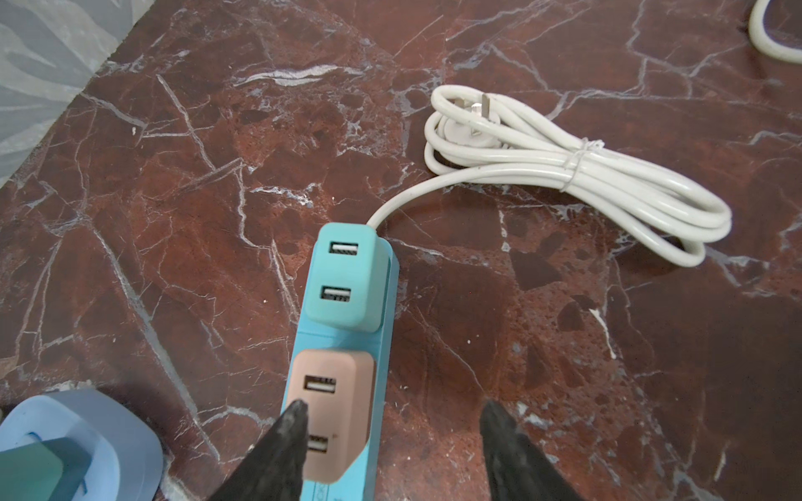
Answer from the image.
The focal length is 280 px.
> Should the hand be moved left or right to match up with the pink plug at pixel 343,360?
Left.
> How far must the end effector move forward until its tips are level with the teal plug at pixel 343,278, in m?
Approx. 0.037 m.
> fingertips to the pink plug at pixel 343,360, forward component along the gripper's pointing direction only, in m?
Approx. 0.017 m.
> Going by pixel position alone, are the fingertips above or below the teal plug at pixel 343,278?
Below.
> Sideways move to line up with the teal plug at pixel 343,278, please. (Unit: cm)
1.8 cm left.
